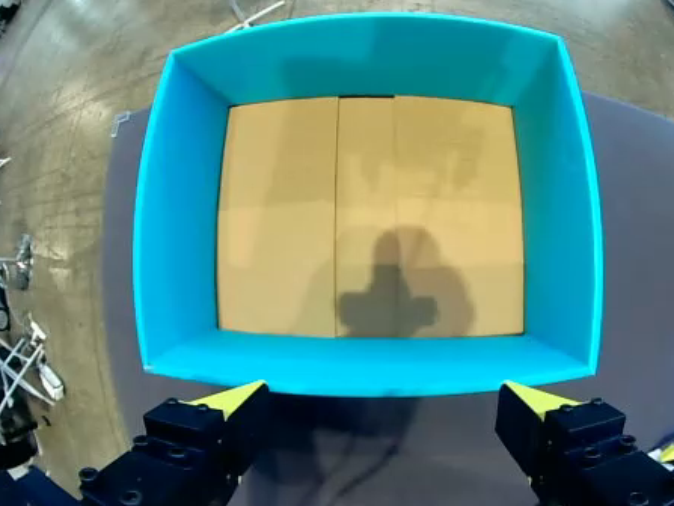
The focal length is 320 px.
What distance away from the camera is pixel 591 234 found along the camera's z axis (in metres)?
0.181

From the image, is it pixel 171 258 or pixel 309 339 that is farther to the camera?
pixel 309 339

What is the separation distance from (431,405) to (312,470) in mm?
179

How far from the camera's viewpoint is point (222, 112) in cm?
35.4

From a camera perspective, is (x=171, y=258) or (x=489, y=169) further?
(x=489, y=169)

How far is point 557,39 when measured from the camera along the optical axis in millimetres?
183

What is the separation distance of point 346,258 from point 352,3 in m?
1.445

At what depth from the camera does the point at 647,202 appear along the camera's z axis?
0.286 metres

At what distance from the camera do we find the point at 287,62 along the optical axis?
283 millimetres

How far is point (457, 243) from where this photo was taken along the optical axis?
323 millimetres

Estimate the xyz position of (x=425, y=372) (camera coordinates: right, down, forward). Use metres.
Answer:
(0.064, 0.089, 0.218)

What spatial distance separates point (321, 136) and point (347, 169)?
52 mm

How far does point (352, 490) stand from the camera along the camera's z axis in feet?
1.093

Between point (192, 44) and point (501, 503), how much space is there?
67.1 cm

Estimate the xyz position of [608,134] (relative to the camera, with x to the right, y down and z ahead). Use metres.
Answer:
(0.366, -0.174, 0.300)

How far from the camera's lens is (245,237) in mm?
357

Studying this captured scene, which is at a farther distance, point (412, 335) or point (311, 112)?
point (311, 112)

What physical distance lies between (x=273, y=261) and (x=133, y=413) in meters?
0.360

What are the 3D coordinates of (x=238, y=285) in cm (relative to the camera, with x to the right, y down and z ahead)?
(-11.4, 3.6, 35.6)

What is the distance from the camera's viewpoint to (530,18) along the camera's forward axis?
3.426 ft

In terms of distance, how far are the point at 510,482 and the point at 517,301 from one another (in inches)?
10.30
